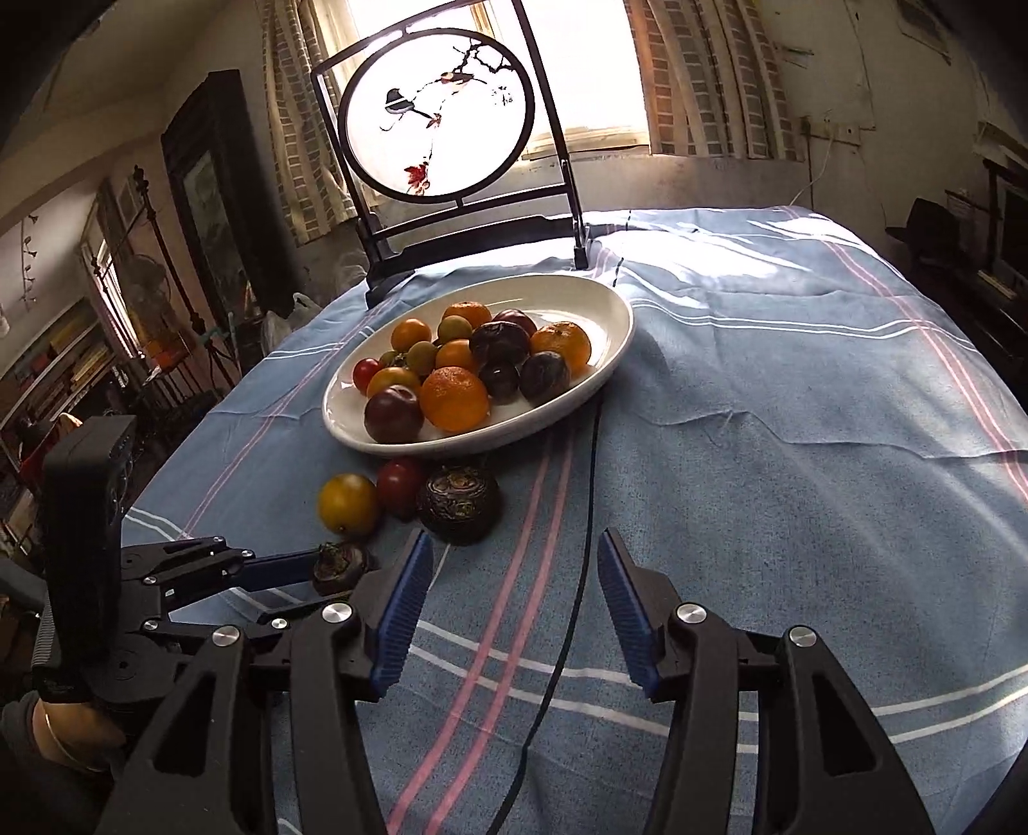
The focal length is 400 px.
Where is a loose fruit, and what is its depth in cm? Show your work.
Position in the image: (458, 495)
Edges: (417, 505), (501, 505)
Apparent span = 501 - 417 = 84 px
Real span ≈ 4.2 cm
Depth = focal length · real span / apparent span = 400 · 4.2 / 84 = 20.0 cm
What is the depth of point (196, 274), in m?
1.410
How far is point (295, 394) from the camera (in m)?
0.403
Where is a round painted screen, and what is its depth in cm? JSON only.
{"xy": [437, 116], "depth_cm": 43.1}
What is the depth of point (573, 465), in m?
0.219
